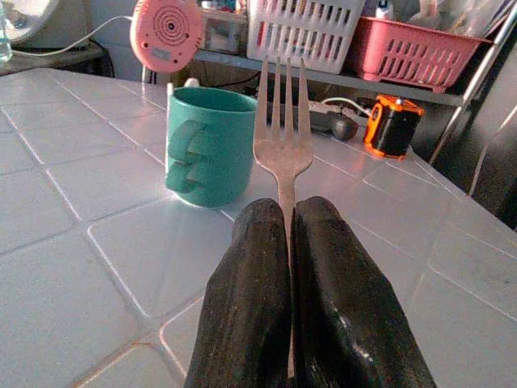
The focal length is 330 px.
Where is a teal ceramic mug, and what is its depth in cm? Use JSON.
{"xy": [208, 157], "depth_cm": 26.0}
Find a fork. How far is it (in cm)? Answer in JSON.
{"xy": [286, 157], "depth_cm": 12.6}
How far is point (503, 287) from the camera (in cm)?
27.4
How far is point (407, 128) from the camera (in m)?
0.51
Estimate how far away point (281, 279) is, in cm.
6.4
